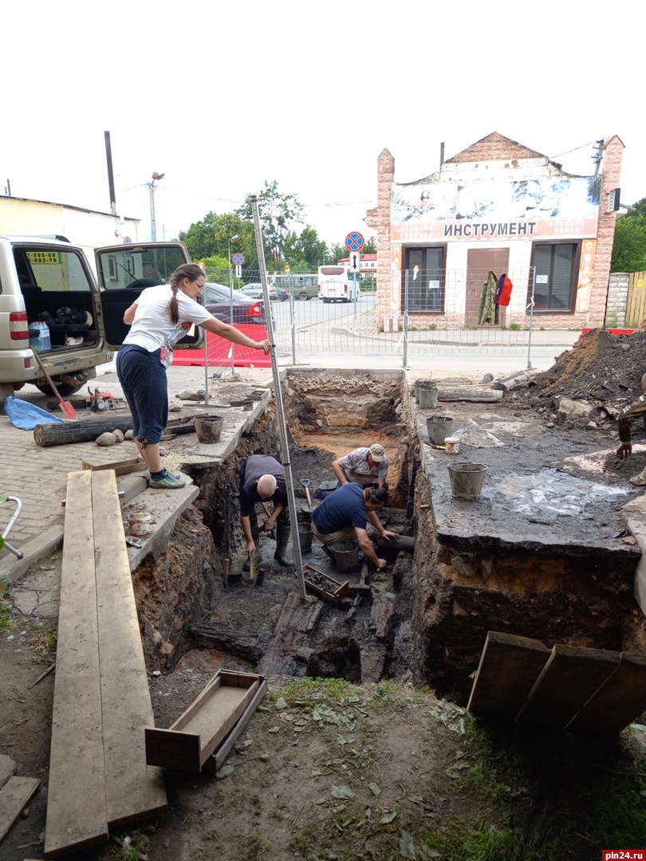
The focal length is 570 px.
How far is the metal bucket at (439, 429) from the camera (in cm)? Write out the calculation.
Edges: (440, 416), (440, 446)
True size: about 31.7 cm
Size in the image = 446 - 416 = 30 px
Distance from the camera = focal length * true size / size in the image = 570 * 31.7 / 30 = 602.3 cm
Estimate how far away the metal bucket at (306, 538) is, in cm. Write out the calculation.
Edges: (305, 523), (308, 553)
True size: about 36.3 cm
Size in the image = sqrt((308 - 305)^2 + (553 - 523)^2) = 30 px
Distance from the camera = focal length * true size / size in the image = 570 * 36.3 / 30 = 689.7 cm
